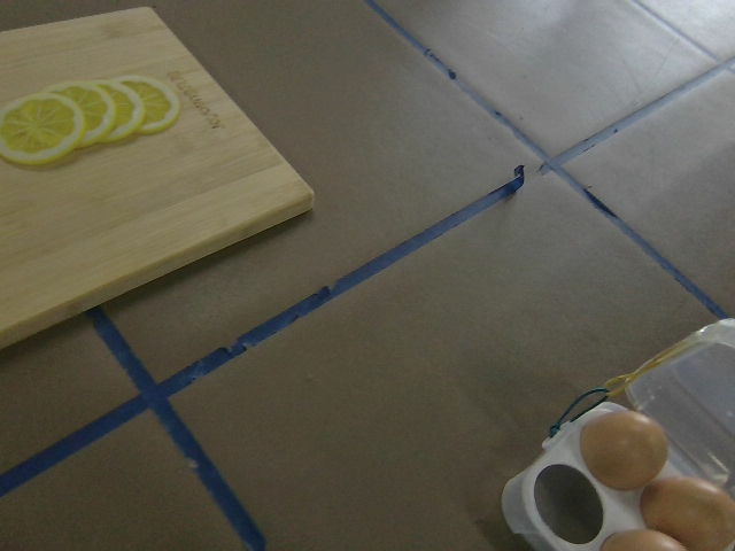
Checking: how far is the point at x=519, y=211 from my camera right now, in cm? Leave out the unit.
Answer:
44.8
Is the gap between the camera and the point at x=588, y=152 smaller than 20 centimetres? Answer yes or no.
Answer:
No
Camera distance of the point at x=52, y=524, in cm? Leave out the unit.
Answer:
25.5
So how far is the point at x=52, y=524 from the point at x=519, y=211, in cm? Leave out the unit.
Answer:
38.1
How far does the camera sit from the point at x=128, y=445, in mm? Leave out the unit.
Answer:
282
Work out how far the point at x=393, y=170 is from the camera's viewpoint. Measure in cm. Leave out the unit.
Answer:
44.0
